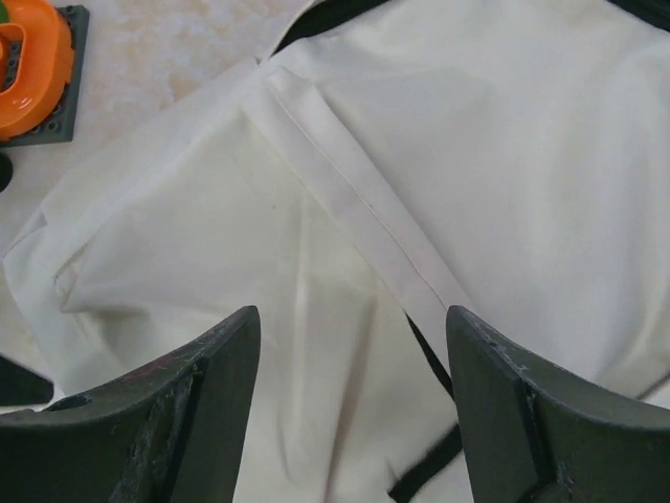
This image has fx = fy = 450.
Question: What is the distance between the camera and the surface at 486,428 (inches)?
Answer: 4.0 inches.

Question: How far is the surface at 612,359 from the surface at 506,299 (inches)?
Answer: 2.4 inches.

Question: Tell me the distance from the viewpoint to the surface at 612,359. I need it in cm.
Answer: 21.9 centimetres.

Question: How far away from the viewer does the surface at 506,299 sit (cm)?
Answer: 23.3 centimetres.

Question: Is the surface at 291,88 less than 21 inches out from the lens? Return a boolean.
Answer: True

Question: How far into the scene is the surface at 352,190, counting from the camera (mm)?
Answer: 223 millimetres.

